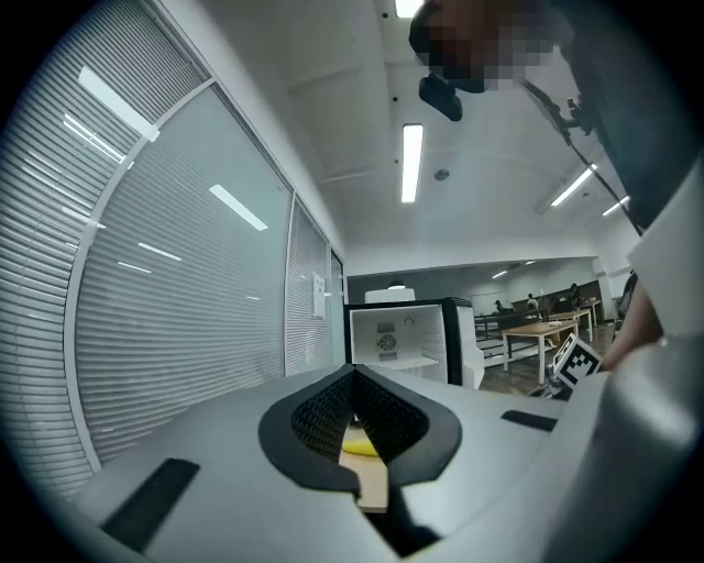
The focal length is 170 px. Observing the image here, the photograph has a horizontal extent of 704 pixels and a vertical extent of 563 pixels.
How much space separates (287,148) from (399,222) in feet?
8.501

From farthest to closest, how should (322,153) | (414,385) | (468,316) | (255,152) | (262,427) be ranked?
(322,153)
(255,152)
(468,316)
(414,385)
(262,427)

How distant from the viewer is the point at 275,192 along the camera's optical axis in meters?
1.133

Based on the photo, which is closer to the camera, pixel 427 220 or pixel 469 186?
pixel 469 186

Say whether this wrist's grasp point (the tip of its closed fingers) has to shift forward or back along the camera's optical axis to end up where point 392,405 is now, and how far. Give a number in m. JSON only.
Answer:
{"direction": "back", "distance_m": 0.039}

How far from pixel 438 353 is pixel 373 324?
330 mm

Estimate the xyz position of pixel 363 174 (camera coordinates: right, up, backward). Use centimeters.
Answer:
(17.9, 173.0, -235.8)

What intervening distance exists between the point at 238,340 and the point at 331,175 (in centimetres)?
265.2

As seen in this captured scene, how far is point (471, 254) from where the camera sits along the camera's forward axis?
286.0 centimetres

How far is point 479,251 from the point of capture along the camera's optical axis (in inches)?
112.17

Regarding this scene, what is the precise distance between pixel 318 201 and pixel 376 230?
63.29 inches

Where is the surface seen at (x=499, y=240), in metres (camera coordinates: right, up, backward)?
(3.153, 0.921, -2.812)

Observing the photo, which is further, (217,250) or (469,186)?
(469,186)

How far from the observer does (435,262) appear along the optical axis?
295.6cm

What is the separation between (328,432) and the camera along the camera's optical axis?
75 millimetres

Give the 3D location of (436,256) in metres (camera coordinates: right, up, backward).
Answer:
(1.613, 0.511, -2.984)

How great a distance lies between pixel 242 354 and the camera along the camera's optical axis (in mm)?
730

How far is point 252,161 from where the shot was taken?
2.804 ft

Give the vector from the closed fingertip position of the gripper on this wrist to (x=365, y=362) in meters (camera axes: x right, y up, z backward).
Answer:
(0.058, -0.334, -0.657)

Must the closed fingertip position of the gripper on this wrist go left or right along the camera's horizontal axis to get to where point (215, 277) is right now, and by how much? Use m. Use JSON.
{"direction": "left", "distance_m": 0.626}

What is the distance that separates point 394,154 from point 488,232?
2590 millimetres

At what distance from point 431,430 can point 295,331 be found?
1.337 metres

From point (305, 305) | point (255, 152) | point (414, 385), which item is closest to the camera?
point (414, 385)

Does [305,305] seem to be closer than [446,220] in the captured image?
Yes

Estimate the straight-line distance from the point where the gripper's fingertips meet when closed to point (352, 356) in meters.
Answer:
0.513

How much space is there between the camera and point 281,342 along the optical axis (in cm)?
105.8

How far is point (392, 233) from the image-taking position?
127.99 inches
